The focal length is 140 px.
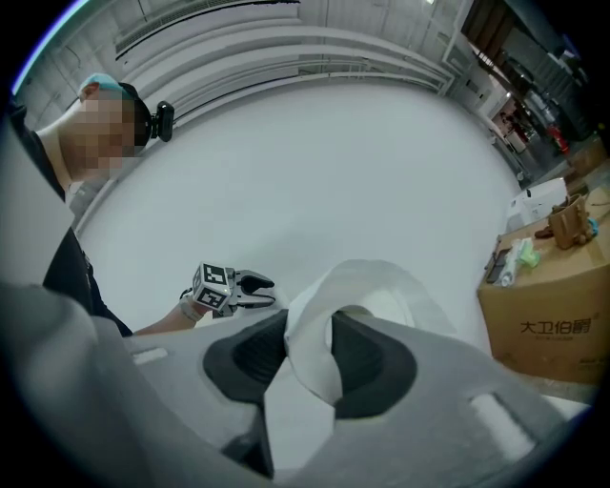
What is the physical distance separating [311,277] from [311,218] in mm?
222

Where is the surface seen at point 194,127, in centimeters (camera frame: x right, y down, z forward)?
(-87.7, -89.8, 78.3)

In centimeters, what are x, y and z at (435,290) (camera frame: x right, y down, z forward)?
(54.0, 20.7, 46.7)

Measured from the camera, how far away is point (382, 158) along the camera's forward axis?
671 millimetres

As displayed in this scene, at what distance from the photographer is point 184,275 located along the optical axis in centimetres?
46.5

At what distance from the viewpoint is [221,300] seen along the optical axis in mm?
281

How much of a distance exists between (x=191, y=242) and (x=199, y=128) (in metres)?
0.96

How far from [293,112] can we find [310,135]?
0.32 metres

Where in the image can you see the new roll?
(409, 295)

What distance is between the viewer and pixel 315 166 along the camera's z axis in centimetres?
63.2

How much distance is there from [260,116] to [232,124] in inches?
7.99

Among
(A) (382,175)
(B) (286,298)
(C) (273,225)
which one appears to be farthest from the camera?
(A) (382,175)

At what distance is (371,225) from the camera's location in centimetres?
54.5

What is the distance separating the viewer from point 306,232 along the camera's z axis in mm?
531

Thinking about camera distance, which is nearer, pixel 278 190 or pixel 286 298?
pixel 286 298

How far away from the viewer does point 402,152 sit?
0.71 meters

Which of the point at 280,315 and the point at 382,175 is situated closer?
the point at 280,315

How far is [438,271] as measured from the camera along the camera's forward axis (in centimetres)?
49.1
